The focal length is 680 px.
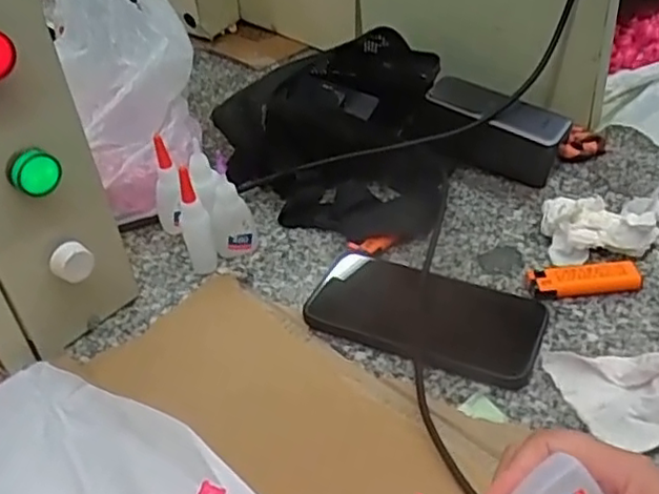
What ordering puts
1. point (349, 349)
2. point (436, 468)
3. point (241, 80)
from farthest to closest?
1. point (241, 80)
2. point (349, 349)
3. point (436, 468)

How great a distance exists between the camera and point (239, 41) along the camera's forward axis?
94.2cm

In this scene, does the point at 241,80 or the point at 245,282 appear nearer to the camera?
the point at 245,282

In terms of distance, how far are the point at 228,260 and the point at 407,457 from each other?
0.789 ft

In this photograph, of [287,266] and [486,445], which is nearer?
[486,445]

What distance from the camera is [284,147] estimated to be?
0.607m

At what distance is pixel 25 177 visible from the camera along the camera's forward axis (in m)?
0.418

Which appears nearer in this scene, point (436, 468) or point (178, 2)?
point (436, 468)

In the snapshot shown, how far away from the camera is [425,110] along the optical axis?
0.644m

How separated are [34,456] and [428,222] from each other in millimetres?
335

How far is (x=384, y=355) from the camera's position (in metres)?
0.471

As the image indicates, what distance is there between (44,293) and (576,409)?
35.9 centimetres

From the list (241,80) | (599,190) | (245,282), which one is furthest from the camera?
(241,80)

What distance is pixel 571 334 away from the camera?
47.1 cm

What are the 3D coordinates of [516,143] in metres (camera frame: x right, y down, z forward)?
(0.168, -0.093, 0.603)

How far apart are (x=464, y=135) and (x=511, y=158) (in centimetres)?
4.9

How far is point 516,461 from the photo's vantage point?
0.922ft

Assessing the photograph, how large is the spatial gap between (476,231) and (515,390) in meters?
0.170

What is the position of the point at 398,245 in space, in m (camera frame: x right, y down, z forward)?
(0.057, -0.001, 0.556)

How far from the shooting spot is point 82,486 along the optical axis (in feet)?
1.277

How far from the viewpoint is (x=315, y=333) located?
1.609 feet

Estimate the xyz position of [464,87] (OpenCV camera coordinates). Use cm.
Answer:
(12.9, -15.3, 64.3)

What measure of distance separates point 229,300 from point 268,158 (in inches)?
6.20
